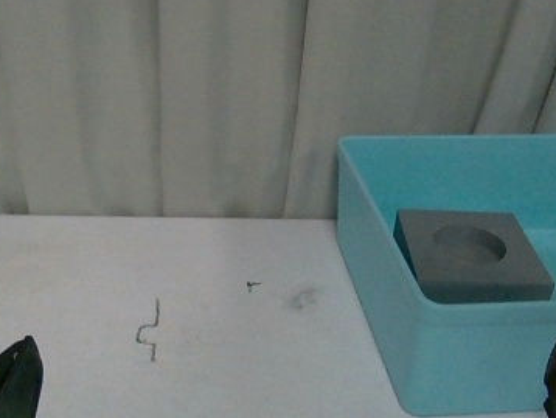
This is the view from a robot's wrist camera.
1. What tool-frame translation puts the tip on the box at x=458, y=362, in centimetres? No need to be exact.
Head 13 centimeters to the right, 20 centimeters down and 20 centimeters forward.
